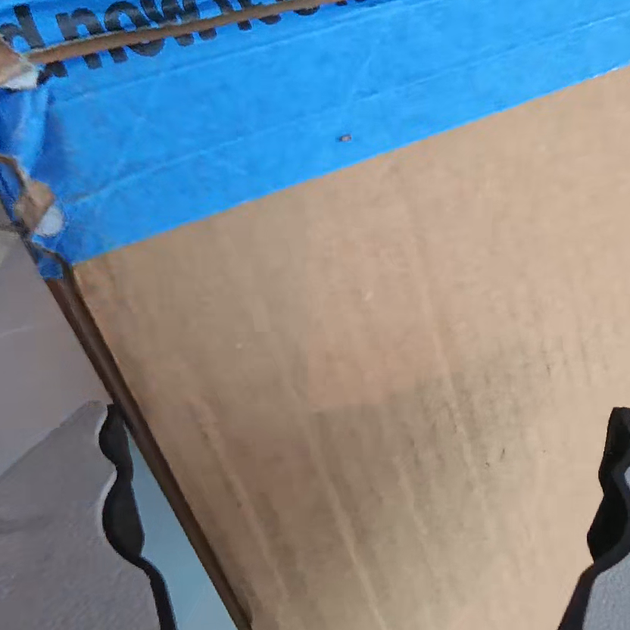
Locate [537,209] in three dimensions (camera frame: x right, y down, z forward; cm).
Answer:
(5.8, -2.5, 16.2)

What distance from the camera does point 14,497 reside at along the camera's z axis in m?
0.093

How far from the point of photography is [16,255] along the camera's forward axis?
1.038 feet

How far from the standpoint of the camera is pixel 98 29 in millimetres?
129

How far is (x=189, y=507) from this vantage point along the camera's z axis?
133 mm

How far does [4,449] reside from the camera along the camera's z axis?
31.8cm

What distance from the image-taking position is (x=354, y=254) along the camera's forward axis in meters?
0.145

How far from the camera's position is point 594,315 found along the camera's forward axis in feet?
0.558

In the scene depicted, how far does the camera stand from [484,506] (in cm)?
16.1

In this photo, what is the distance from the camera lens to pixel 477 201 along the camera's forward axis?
0.156m
